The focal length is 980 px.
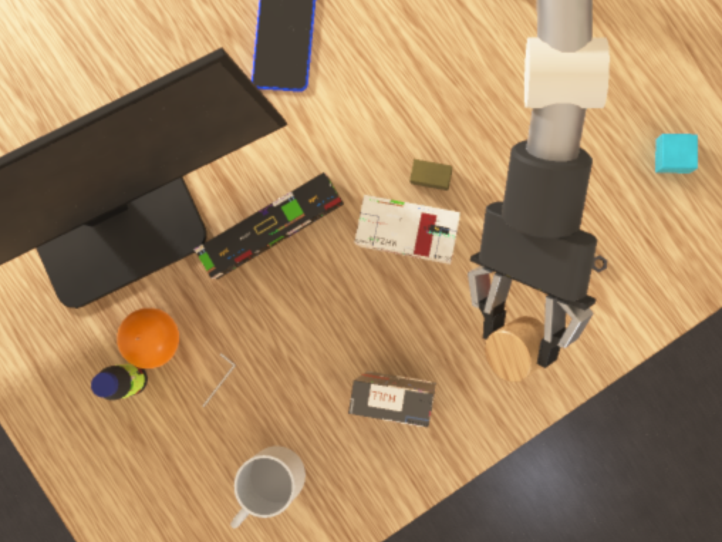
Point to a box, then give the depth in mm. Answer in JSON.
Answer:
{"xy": [269, 226], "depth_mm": 1255}

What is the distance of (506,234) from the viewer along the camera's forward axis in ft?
2.913

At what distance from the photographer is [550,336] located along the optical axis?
0.896 m

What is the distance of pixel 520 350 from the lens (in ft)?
2.997

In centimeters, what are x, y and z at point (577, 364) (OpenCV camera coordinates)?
(27.6, 12.0, 125.0)

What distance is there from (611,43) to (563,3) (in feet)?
1.698

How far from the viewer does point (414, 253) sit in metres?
1.201

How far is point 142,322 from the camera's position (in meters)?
1.236

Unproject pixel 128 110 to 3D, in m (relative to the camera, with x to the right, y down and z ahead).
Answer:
(-0.216, -0.149, 0.909)

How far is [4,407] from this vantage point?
4.326ft

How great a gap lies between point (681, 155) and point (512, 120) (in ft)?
0.708

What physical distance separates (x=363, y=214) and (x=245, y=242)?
0.533 feet

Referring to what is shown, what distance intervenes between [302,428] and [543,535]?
86.4cm

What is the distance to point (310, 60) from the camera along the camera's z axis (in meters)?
1.299

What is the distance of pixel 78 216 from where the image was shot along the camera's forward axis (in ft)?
3.904

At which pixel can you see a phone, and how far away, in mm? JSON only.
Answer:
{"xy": [284, 32], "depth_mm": 1296}
